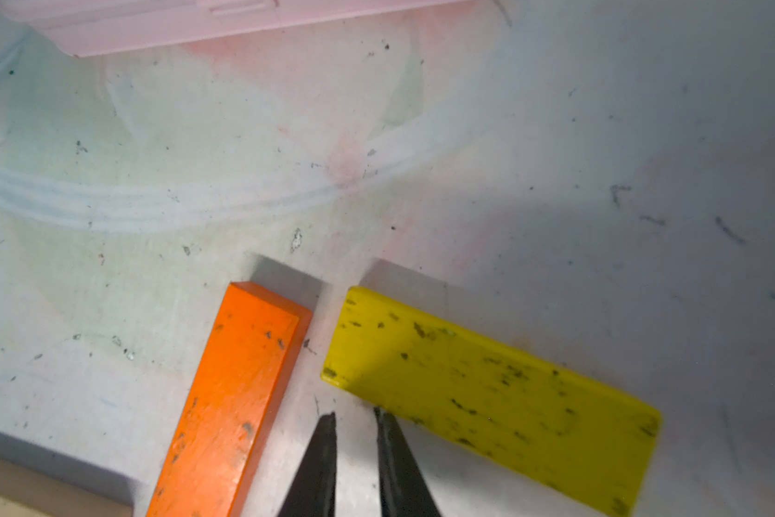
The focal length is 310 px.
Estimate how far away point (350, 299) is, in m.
0.099
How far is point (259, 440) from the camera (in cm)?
10.7
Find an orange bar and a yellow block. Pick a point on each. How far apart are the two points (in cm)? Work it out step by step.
Orange bar: at (237, 395), depth ≈ 10.5 cm
Yellow block: at (492, 395), depth ≈ 8.9 cm
Offset across the image ≈ 7.9 cm
Depth offset = 10.5 − 8.9 = 1.6 cm
Distance = √(offset across the image² + depth offset²) = √(7.9² + 1.6²) = 8.1 cm
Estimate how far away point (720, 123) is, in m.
0.094
